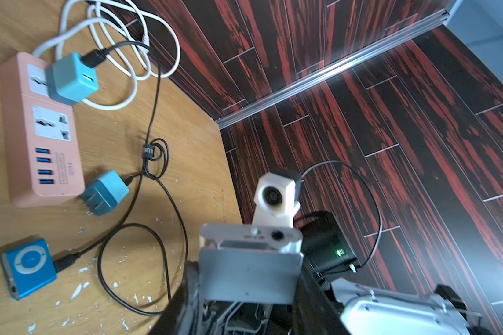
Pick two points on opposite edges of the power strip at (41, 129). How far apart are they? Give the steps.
Actual size ~ 16.0 cm
Edge pixels: (35, 57), (48, 205)
Size in the image = sqrt((48 - 35)**2 + (205 - 57)**2) = 149 px
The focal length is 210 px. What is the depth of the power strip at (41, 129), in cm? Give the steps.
Depth = focal length * actual size / size in the image = 210 * 16.0 / 149 = 22.6 cm
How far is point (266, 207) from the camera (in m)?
0.19
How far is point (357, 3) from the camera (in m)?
0.61
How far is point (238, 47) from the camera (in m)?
0.62
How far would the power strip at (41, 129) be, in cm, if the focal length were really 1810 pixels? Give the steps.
Depth = focal length * actual size / size in the image = 1810 * 16.0 / 149 = 194.4 cm
